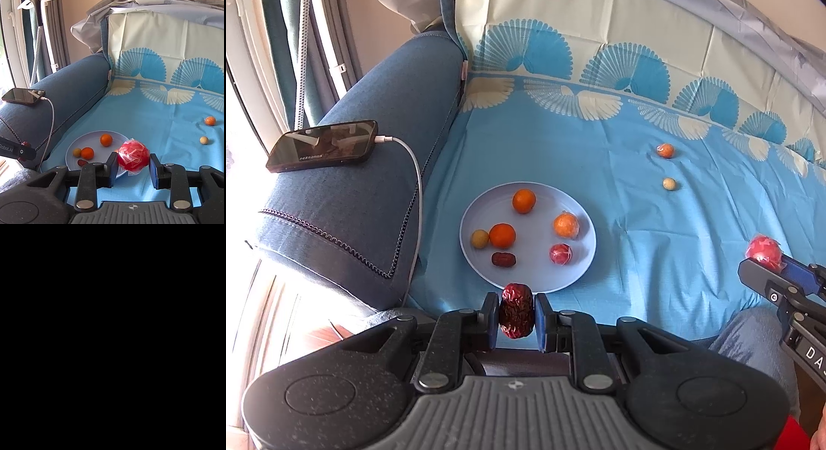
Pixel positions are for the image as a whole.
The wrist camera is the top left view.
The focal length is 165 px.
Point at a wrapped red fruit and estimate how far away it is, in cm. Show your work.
Position in the image: (134, 156)
Endpoints: (121, 168), (144, 145)
Size in pixels = √((144 - 121)² + (168 - 145)²) = 33 px
Real size ≈ 2.6 cm
Distance = focal length × real size / size in pixels = 165 × 2.6 / 33 = 13.0 cm
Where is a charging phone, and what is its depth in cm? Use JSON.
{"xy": [23, 95], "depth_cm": 44.5}
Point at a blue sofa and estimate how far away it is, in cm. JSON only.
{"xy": [74, 85], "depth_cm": 60.4}
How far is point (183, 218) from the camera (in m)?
0.049
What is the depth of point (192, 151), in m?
0.482
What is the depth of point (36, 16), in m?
0.669
